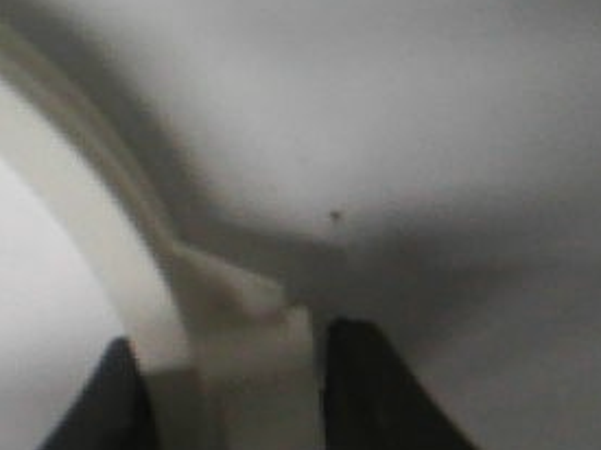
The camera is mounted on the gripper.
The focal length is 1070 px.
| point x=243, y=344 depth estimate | 11.0 cm |
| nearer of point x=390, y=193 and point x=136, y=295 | Point x=136, y=295 |
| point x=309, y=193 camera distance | 12.7 cm |
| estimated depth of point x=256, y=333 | 11.0 cm |
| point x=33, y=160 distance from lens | 10.2 cm |
